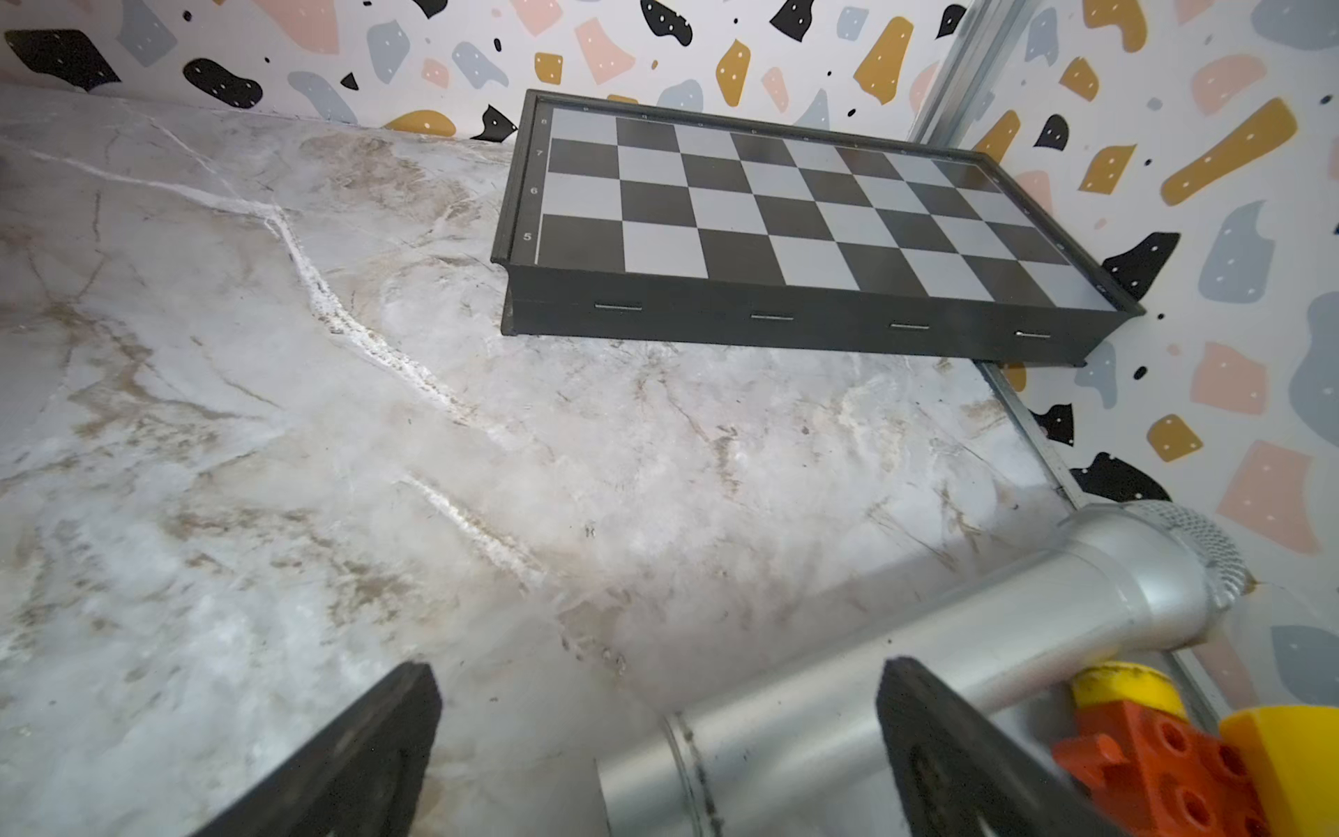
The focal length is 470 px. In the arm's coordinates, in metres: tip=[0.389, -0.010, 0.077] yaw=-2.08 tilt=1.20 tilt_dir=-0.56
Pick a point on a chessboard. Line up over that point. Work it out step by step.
Chessboard: at (699, 228)
Spot straight below the gripper: (641, 728)
Offset right in the picture ~ 0.021 m
Offset up in the picture ~ 0.208 m
Picture right, in the arm's axes = (cos(yaw), sin(yaw)) = (cos(-2.08), sin(-2.08)) = (-0.487, -0.873)
Picture up, in the arm's axes = (-sin(yaw), cos(yaw)) = (0.873, -0.487)
Move = offset right * picture right + offset up * picture up = 0.021 * (-0.487, -0.873) + 0.208 * (0.873, -0.487) = (0.171, -0.120) m
Goal = tip + move = (0.389, -0.010) + (0.171, -0.120) = (0.560, -0.130) m
Length of the move = sqrt(0.171**2 + (-0.120)**2) = 0.209 m
Lined up already (within 0.02 m)? 0.209 >= 0.02, so no
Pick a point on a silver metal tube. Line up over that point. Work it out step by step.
Silver metal tube: at (1123, 588)
Spot straight below the gripper: (641, 728)
Offset right in the picture ~ 0.156 m
Offset up in the picture ~ 0.038 m
Picture right, in the arm's axes = (cos(yaw), sin(yaw)) = (cos(-2.08), sin(-2.08)) = (-0.487, -0.873)
Picture up, in the arm's axes = (-sin(yaw), cos(yaw)) = (0.873, -0.487)
Move = offset right * picture right + offset up * picture up = 0.156 * (-0.487, -0.873) + 0.038 * (0.873, -0.487) = (-0.043, -0.155) m
Goal = tip + move = (0.389, -0.010) + (-0.043, -0.155) = (0.346, -0.165) m
Length of the move = sqrt((-0.043)**2 + (-0.155)**2) = 0.161 m
Lined up already (within 0.02 m)? 0.161 >= 0.02, so no
